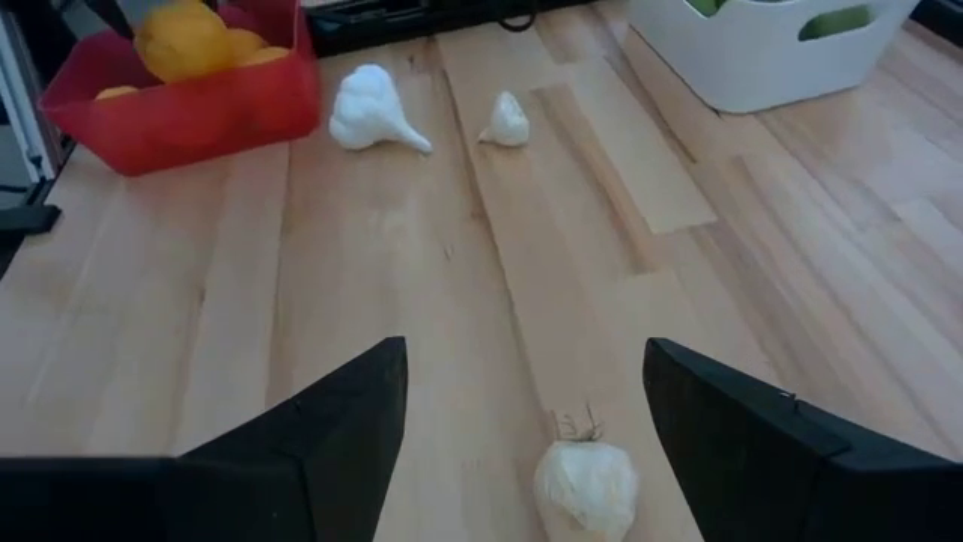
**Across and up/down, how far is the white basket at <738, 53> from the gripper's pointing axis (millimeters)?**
The gripper should go 154 millimeters right and 80 millimeters up.

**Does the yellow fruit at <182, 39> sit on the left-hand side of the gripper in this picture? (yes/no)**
yes

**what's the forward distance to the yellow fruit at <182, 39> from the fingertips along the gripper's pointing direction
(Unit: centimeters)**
27.2 centimeters more.

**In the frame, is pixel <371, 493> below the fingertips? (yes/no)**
Yes.

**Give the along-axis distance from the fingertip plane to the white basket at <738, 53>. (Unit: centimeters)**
25.4 centimeters more.

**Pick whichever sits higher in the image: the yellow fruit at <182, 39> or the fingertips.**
In the image, the yellow fruit at <182, 39> appears higher than the fingertips.

